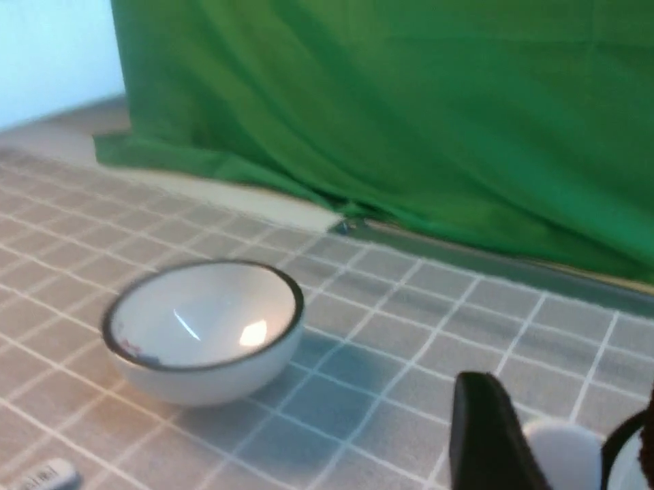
* **nearer the camera, the point at (x=183, y=229) or the point at (x=473, y=293):** The point at (x=473, y=293)
* **measured depth of the point at (x=436, y=337):** 40.3cm
* **the point at (x=334, y=184) depth value:** 58.3cm
